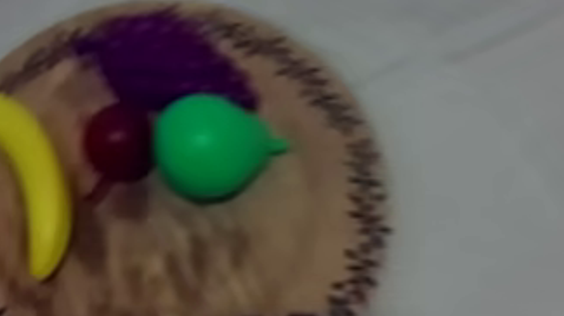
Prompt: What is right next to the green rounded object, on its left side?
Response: A small dark red round object is right next to the green one, on its left.

Prompt: What is the true 3D distance from the point at 462,271 to the point at 148,287, in centimetres? Reply in plain English.
Response: The 3D distance between the point at 462,271 and the point at 148,287 comes to 20.1 centimetres.

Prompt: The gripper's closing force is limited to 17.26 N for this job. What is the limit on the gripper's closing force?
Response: 17.26 N

Prompt: Which one's nearer, the board located at 174,276 or the point at 26,28? Reply in plain English.
Response: Comparing the board located at 174,276 with the point at 26,28, the nearer to the camera is the board located at 174,276.

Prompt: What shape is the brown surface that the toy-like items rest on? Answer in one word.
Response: Round

Prompt: depth of the point at 148,287
Answer in centimetres. Reply in plain English.
Response: The z-distance from the camera to the point at 148,287 is 40.3 centimetres.

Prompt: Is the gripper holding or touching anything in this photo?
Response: No gripper is visible in the photo, and nothing is seen being held.

Prompt: What distance separates the banana located at 25,172 from the camera, in centimetres? Reply in plain English.
Response: From the viewpoint of this photo, the banana located at 25,172 is 39.7 centimetres away.

